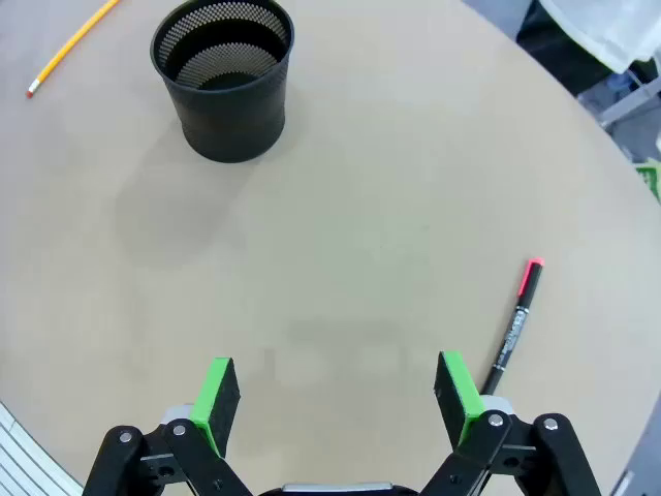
**Question:** Roughly how far is pixel column 400, row 415 from pixel column 451, row 24 in the actual scene?
a) 172.9 cm
b) 37.9 cm
c) 62.9 cm
d) 104.3 cm
**Answer:** b)

**Question:** Between pixel column 527, row 370 and pixel column 329, row 154, how far is it?
a) 88.0 cm
b) 46.7 cm
c) 24.8 cm
**Answer:** c)

**Question:** Check whether pixel column 451, row 24 lies at a greater depth than pixel column 114, row 42.
a) No
b) Yes
**Answer:** b)

**Question:** Tell me the distance from the viewpoint to pixel column 329, row 154.
a) 44.7 cm
b) 28.5 cm
**Answer:** b)

